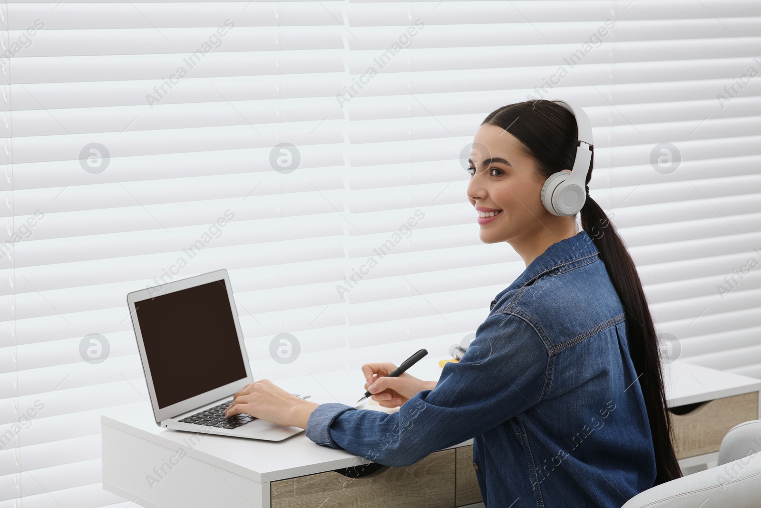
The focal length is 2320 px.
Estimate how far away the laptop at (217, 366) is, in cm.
392.1
